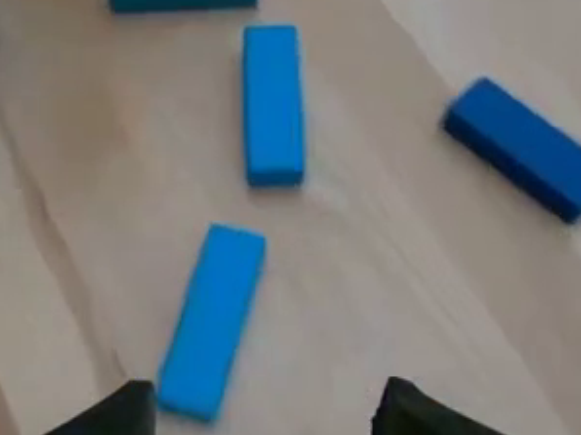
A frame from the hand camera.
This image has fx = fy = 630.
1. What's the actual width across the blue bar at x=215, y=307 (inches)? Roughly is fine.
That'd be about 1 in.
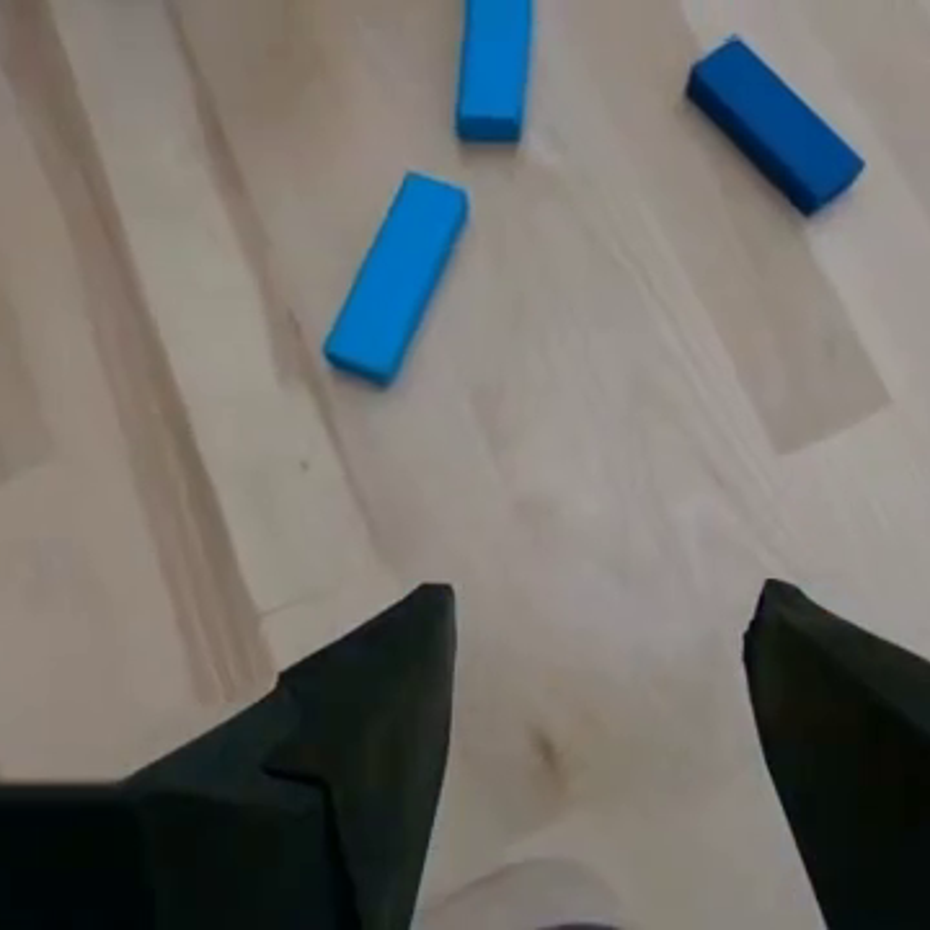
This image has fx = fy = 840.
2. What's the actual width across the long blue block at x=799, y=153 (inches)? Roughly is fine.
That'd be about 1 in.
